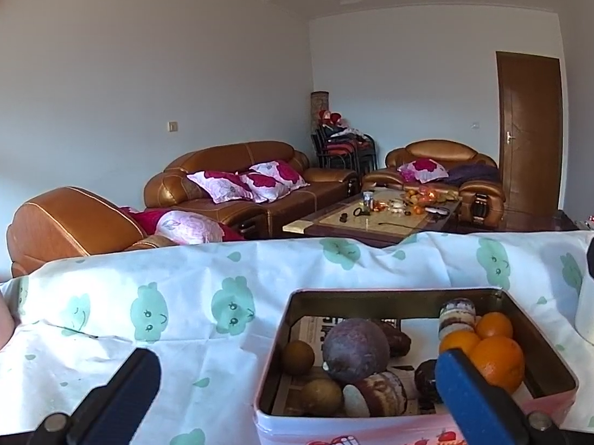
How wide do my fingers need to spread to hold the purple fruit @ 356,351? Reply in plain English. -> Something like 45 millimetres.
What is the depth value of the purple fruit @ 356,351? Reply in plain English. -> Around 210 millimetres.
